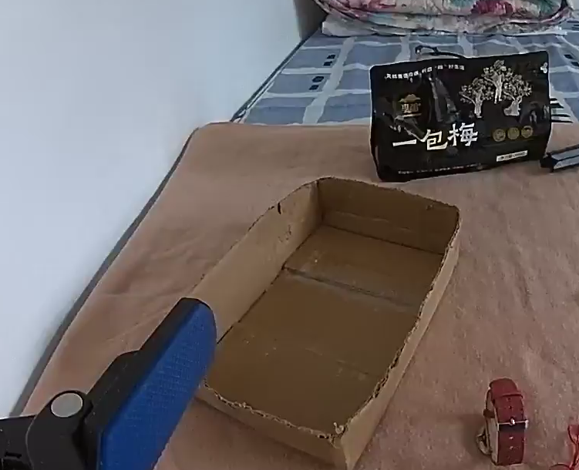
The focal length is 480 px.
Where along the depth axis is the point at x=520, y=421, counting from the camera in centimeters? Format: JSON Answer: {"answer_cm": 25.8}
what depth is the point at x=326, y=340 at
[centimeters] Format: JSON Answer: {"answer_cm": 40.3}
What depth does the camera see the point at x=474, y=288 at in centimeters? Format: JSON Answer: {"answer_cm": 42.1}
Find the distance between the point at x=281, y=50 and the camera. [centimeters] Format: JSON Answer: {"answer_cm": 111.6}
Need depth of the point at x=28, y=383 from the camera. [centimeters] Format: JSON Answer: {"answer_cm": 42.0}
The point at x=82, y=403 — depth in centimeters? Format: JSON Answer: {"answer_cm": 8.5}
